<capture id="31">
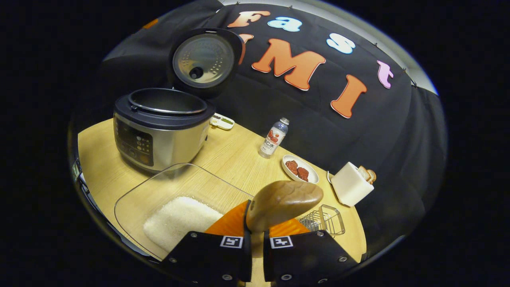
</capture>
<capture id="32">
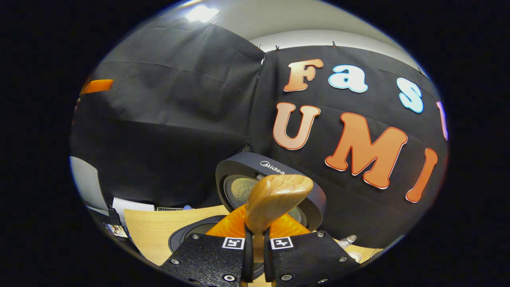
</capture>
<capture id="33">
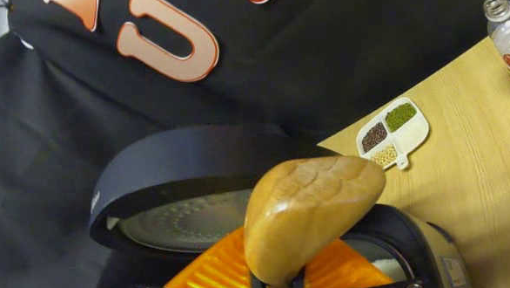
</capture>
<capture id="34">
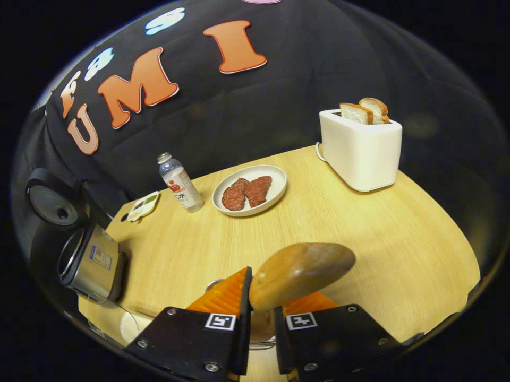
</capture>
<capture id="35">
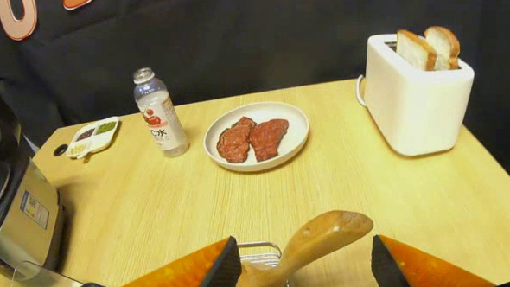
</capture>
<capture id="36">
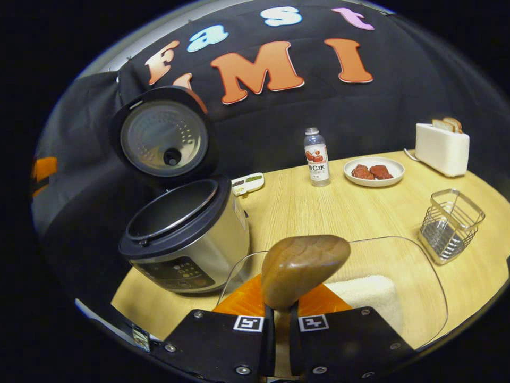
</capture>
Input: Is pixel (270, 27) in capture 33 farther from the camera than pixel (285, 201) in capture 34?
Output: yes
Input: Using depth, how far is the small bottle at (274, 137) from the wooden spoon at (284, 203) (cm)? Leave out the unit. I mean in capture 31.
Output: 42.8
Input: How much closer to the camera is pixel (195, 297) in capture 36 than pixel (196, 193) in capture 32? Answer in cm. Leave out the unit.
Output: 82.4
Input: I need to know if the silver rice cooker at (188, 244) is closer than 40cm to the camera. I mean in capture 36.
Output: yes
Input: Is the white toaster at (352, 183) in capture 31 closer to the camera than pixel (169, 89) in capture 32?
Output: yes
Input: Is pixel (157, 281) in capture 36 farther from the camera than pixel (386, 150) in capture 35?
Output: no
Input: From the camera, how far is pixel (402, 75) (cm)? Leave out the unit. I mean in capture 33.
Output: 55.7
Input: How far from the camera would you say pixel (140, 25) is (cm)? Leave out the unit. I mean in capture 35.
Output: 59.9
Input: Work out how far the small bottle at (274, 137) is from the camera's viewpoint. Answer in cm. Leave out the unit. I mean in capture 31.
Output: 48.3
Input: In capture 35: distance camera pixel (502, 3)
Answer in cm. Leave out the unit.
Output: 39.9
